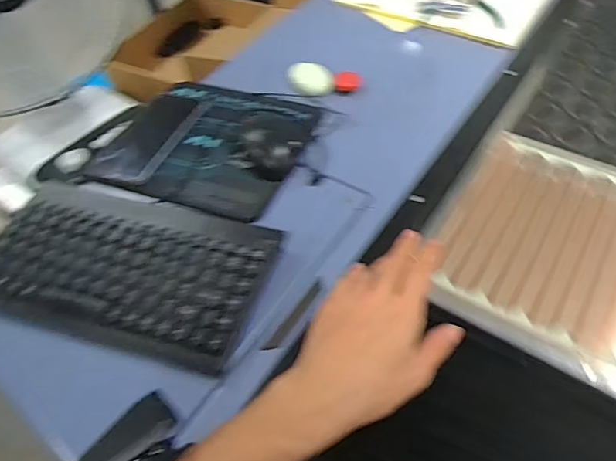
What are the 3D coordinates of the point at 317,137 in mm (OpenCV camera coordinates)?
(13, -116, 611)

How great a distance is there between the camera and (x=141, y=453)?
32.6cm

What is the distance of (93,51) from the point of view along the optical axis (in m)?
0.976

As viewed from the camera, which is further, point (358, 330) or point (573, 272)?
point (573, 272)

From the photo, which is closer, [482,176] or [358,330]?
[358,330]

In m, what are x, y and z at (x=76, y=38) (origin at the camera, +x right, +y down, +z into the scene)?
(-0.411, -0.345, 0.925)

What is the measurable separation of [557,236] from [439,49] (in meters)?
0.374

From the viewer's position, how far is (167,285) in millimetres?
471

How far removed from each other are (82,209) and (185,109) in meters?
0.210

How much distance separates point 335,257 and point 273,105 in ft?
0.892

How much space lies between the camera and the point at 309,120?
637mm

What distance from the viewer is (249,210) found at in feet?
1.814

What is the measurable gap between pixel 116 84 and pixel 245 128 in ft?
2.086

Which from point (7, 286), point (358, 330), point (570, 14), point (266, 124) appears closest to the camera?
point (358, 330)

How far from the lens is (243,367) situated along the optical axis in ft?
1.445

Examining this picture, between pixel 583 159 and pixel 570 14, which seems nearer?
pixel 583 159

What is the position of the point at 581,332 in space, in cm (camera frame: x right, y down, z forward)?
(24.5, 9.2, 41.8)

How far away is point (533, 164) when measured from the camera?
0.543 metres

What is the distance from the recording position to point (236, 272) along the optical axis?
0.477 metres

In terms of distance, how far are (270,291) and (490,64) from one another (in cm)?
46.9

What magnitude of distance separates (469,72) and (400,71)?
101mm

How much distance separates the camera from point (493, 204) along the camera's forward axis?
51.5 centimetres

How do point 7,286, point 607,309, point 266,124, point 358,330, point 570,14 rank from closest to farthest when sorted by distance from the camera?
point 358,330 < point 607,309 < point 7,286 < point 266,124 < point 570,14
